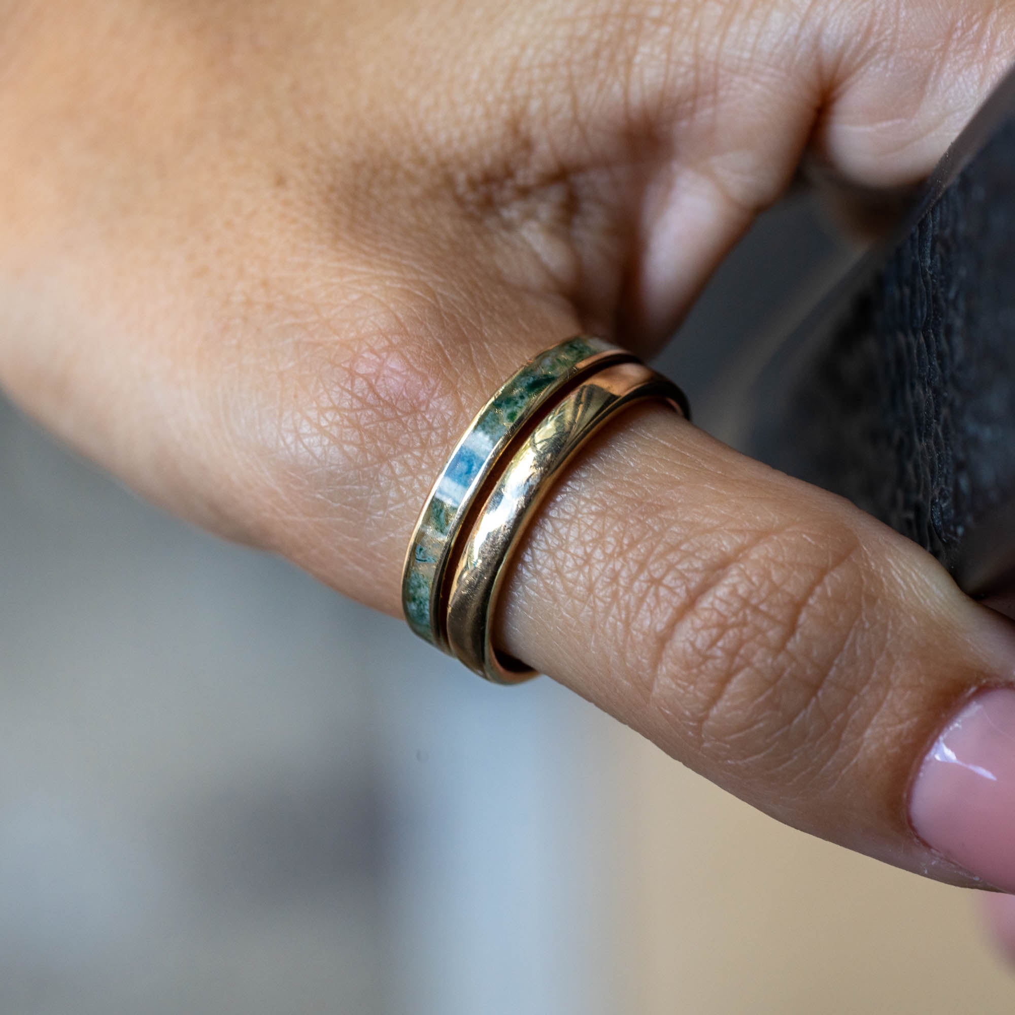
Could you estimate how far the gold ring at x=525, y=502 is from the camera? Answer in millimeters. 94 mm
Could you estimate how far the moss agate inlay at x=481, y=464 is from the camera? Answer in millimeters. 95 mm
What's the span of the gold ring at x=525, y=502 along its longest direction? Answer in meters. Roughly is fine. 0.02 m
